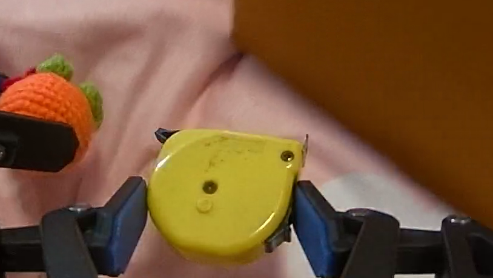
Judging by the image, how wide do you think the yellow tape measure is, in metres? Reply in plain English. The yellow tape measure measures 0.043m across.
